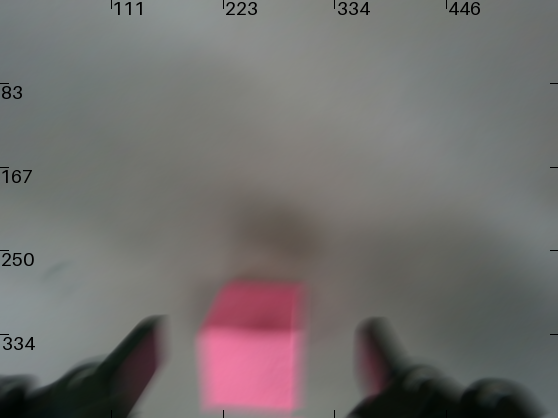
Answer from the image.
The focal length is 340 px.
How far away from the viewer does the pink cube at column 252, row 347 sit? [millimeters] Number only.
205
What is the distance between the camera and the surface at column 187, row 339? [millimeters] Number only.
281
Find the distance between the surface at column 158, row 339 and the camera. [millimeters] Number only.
150
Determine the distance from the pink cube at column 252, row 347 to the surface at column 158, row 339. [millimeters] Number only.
71
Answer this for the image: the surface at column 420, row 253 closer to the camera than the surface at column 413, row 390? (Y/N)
N
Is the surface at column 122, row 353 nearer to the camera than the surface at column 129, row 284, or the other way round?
surface at column 122, row 353
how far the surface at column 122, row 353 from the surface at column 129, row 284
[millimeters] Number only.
164
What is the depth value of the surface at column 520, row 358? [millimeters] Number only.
259
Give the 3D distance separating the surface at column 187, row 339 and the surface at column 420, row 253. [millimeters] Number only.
198
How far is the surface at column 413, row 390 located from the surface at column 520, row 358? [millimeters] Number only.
225
